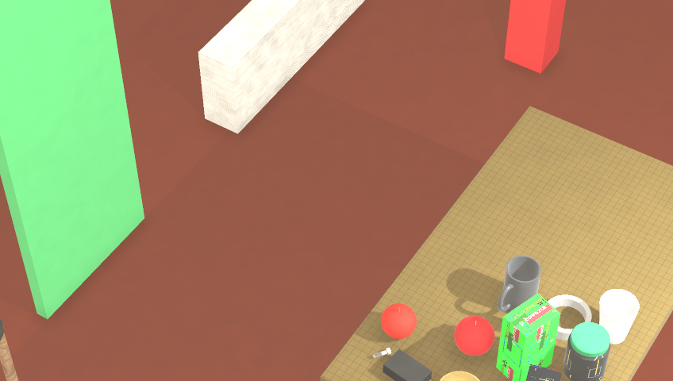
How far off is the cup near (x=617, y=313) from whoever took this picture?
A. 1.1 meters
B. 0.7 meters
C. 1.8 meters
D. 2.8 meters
D

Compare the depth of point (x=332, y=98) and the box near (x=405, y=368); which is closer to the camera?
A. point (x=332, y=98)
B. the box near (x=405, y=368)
B

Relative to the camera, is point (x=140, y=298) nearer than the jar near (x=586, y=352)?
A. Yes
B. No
B

